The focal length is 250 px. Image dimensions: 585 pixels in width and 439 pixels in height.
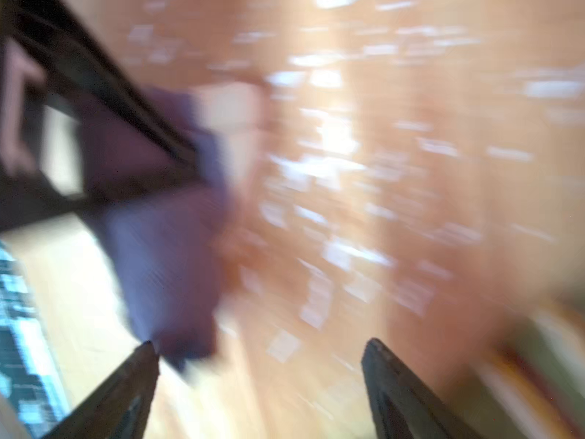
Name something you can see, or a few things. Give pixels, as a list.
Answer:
- purple sock (166,273)

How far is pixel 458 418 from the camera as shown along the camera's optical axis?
67 millimetres

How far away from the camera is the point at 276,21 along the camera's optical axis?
0.139m

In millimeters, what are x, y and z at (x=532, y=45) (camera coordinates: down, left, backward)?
(-98, -143, -165)

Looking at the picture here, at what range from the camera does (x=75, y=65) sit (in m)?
0.069

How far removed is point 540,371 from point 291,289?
0.525 feet

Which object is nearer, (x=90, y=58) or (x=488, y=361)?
(x=90, y=58)

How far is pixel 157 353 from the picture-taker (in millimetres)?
99

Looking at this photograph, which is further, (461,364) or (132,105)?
(461,364)

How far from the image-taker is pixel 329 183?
15.6 centimetres

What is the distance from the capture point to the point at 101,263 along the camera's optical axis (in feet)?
0.456

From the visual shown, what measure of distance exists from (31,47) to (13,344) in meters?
0.183

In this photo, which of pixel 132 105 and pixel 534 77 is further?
pixel 534 77

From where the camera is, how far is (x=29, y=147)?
0.059m

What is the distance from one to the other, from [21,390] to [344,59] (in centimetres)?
28.6

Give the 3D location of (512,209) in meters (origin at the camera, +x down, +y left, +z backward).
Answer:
(-0.007, -0.138, -0.176)

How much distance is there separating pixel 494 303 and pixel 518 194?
68 millimetres

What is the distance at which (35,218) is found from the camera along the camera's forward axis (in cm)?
5.7
